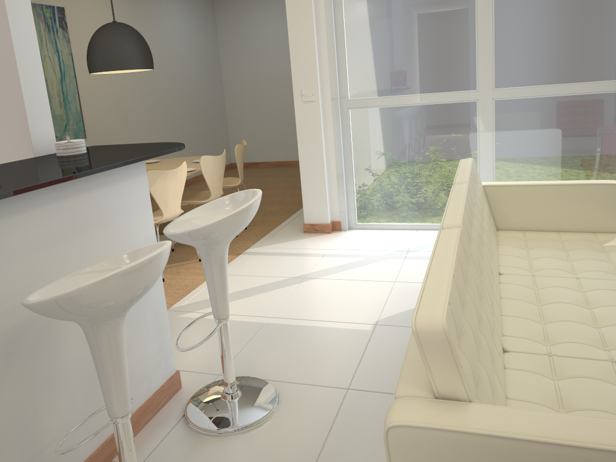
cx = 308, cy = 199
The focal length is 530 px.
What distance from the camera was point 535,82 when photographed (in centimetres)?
450

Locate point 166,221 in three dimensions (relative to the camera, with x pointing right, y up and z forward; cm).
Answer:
(-116, -18, 438)

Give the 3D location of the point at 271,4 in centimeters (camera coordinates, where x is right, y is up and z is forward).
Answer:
(-64, 336, 916)

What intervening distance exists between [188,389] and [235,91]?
7.67m

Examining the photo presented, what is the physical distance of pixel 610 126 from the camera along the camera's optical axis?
4405 mm

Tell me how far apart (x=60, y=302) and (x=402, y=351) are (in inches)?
76.9

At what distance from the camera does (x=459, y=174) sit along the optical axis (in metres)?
2.83

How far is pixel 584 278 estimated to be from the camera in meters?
2.54

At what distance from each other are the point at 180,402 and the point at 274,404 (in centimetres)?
48

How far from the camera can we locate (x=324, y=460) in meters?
2.11

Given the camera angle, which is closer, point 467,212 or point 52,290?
point 52,290

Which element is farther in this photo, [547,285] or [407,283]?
[407,283]

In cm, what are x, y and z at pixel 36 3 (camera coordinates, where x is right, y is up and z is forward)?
(-292, 210, 573)

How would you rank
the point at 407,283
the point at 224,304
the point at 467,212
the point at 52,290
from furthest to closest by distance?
the point at 407,283, the point at 224,304, the point at 467,212, the point at 52,290

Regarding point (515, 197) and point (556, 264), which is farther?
point (515, 197)

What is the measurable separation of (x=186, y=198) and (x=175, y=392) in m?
5.16

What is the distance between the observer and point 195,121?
8868mm

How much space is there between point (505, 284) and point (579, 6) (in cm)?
290

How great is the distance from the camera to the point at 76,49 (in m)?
6.30

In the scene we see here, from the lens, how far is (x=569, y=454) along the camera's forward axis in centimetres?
103

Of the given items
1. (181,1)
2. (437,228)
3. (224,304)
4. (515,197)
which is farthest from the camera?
(181,1)

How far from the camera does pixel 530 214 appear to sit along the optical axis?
10.8 feet

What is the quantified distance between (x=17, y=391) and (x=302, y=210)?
4.62 metres
